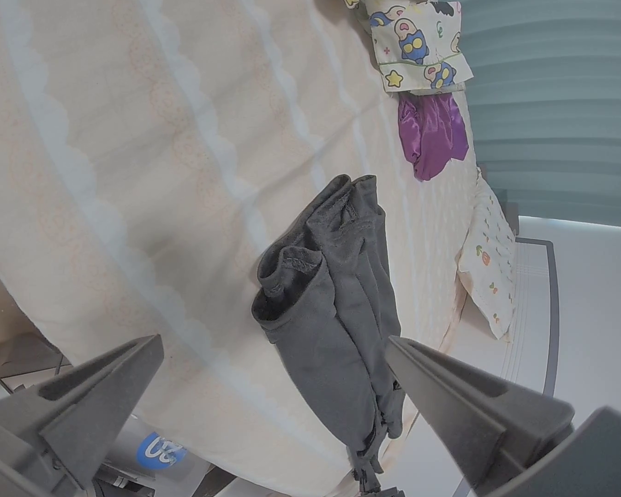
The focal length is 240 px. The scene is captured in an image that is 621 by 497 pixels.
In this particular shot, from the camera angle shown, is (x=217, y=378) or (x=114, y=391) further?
(x=217, y=378)

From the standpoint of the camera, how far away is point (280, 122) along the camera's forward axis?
0.161 metres

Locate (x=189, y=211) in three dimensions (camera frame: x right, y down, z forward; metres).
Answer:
(-0.067, -0.020, 0.122)

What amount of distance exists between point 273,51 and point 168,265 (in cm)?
17.0

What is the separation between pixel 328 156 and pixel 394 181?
5.68 inches

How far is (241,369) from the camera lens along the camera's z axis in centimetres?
16.5

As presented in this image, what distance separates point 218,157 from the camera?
130mm

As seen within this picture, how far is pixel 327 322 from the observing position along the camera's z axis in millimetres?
211

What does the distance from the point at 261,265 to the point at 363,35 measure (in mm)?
302

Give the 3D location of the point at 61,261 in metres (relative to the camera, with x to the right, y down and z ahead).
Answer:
(-0.117, 0.010, 0.077)

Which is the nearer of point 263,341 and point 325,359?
point 263,341

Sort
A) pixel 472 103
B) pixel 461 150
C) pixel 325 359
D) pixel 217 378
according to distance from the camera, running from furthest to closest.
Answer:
pixel 472 103 → pixel 461 150 → pixel 325 359 → pixel 217 378

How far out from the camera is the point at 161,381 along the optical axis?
0.406ft

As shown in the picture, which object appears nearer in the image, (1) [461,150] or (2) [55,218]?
(2) [55,218]

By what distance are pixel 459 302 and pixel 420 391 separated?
1.055 meters

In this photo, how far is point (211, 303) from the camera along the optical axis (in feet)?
0.457

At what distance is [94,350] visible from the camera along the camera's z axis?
3.71 inches

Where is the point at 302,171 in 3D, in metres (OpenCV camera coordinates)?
(-0.006, -0.061, 0.184)

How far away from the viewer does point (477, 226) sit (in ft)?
2.778

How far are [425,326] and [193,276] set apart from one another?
0.586 meters

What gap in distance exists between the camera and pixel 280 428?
0.702 ft

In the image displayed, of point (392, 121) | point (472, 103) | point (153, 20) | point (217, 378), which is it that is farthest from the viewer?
point (472, 103)

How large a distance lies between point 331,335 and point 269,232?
0.118 m
